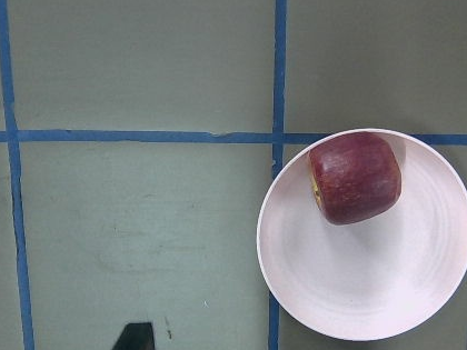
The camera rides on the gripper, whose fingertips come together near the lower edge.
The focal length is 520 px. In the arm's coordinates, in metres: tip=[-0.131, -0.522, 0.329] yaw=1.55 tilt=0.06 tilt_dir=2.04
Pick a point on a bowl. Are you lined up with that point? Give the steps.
Bowl: at (364, 281)
Where the gripper would land: (276, 190)
Gap right in the picture ≈ 0.084 m
Gap up in the picture ≈ -0.094 m
Picture right, in the arm's axes = (cos(yaw), sin(yaw)) = (cos(1.55), sin(1.55)) = (0.021, 1.000)
Picture up, in the arm's axes = (-sin(yaw), cos(yaw)) = (-1.000, 0.021)
Move = gap right * picture right + gap up * picture up = 0.084 * (0.021, 1.000) + (-0.094) * (-1.000, 0.021) = (0.096, 0.082) m
Target = tip + move = (-0.131, -0.522) + (0.096, 0.082) = (-0.035, -0.440) m
Length of the move = sqrt(0.096^2 + 0.082^2) = 0.126 m
Lined up (within 0.02 m)? 0.126 >= 0.02, so no
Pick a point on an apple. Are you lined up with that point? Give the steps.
Apple: at (356, 176)
Where the gripper would land: (276, 190)
Gap right in the picture ≈ 0.061 m
Gap up in the picture ≈ 0.018 m
Picture right, in the arm's axes = (cos(yaw), sin(yaw)) = (cos(1.55), sin(1.55)) = (0.021, 1.000)
Picture up, in the arm's axes = (-sin(yaw), cos(yaw)) = (-1.000, 0.021)
Move = gap right * picture right + gap up * picture up = 0.061 * (0.021, 1.000) + 0.018 * (-1.000, 0.021) = (-0.017, 0.061) m
Target = tip + move = (-0.131, -0.522) + (-0.017, 0.061) = (-0.148, -0.461) m
Length of the move = sqrt((-0.017)^2 + 0.061^2) = 0.063 m
Lined up (within 0.02 m)? 0.063 >= 0.02, so no
